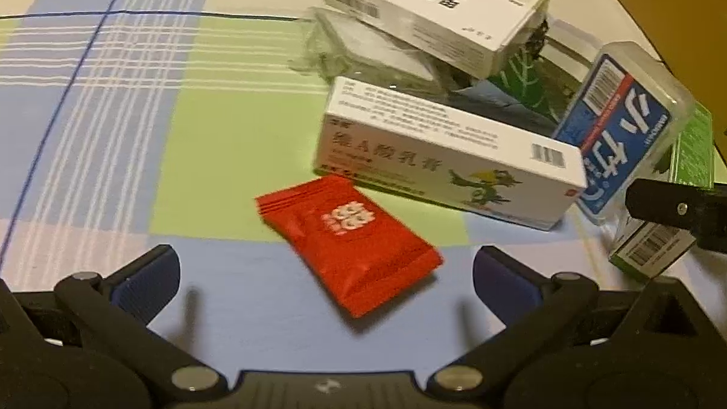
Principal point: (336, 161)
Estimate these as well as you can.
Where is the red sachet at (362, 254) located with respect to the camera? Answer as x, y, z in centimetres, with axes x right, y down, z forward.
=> (1.3, 4.3, 16.7)
